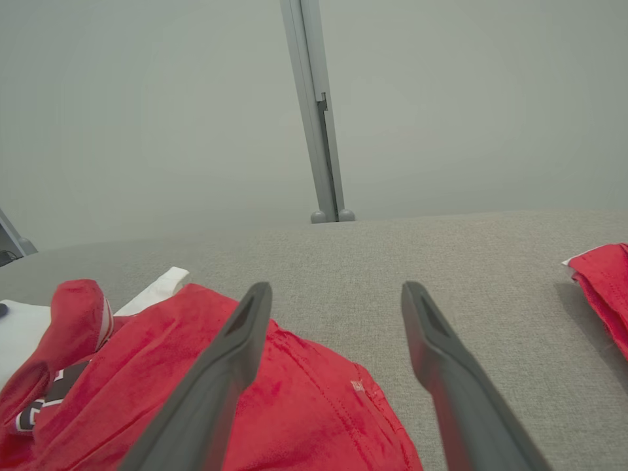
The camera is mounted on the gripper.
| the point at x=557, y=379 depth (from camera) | 19.8 centimeters |
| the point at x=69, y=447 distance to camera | 18.3 centimeters |
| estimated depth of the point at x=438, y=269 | 32.2 centimeters |
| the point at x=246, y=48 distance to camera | 66.0 centimeters |
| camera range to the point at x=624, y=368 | 19.5 centimeters |
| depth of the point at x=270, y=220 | 84.9 centimeters |
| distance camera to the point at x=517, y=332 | 23.7 centimeters |
